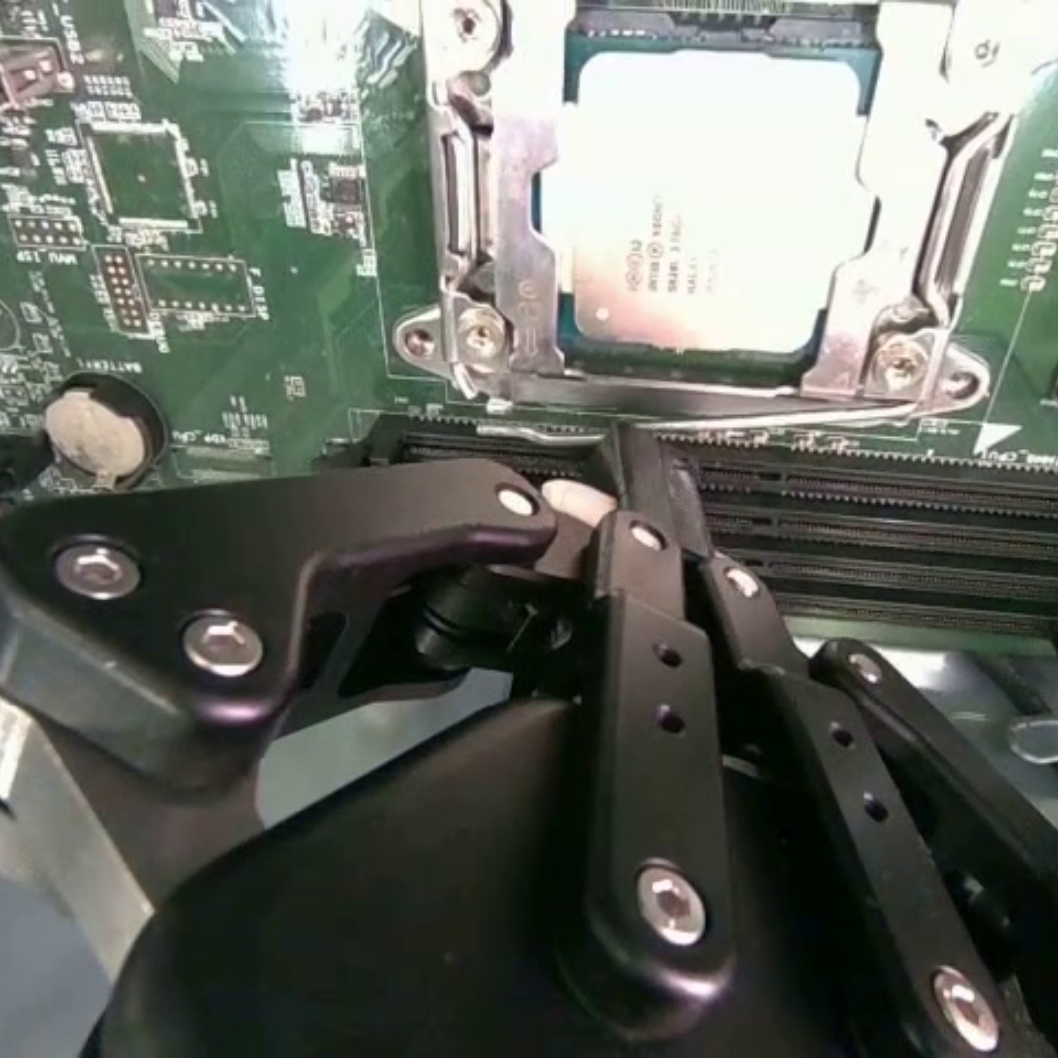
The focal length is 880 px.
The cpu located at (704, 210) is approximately 4.5 cm in width.
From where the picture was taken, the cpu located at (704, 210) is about 13.0 cm away.
